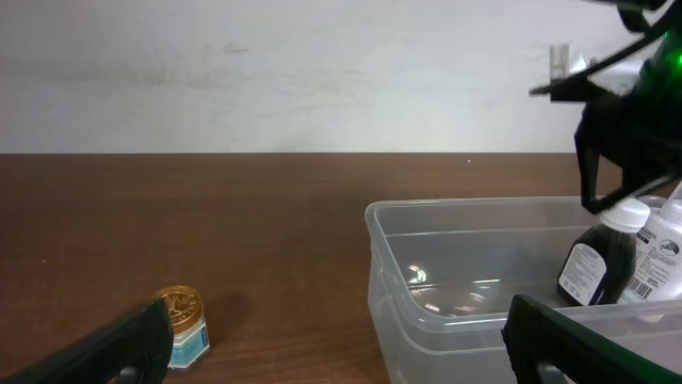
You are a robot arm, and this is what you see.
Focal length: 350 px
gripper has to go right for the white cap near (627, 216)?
yep

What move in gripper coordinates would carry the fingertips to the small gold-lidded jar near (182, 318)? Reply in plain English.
The TCP reaches the small gold-lidded jar near (182, 318) after a tool-frame translation of 11.1 centimetres left, 11.3 centimetres down and 10.6 centimetres forward.

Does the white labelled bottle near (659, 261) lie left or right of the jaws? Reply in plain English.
From the hand's current position, the white labelled bottle near (659, 261) is to the right.

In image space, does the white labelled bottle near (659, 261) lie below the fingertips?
Nope.

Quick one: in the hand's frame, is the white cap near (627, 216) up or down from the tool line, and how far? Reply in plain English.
The TCP, moving up or down in gripper coordinates to center on the white cap near (627, 216), needs to go 7.1 centimetres down.

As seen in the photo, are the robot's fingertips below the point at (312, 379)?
Nope.

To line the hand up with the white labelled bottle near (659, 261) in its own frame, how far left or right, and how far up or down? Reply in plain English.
The alignment correction needed for the white labelled bottle near (659, 261) in the gripper's frame is 28.3 centimetres right and 11.8 centimetres down.

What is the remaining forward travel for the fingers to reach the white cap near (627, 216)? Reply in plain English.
The forward offset of the white cap near (627, 216) from the gripper's fingertips along the approach axis is 17.8 centimetres.

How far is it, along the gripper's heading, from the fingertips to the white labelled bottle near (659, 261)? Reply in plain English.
Along the tool axis, the white labelled bottle near (659, 261) sits beyond the tool tip by 17.7 centimetres.

